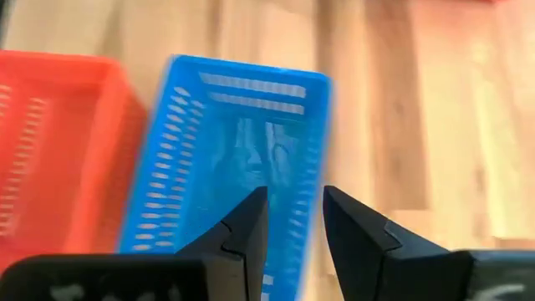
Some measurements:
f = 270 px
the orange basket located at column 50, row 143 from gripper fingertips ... 243 millimetres
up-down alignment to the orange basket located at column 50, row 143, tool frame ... down 21 millimetres
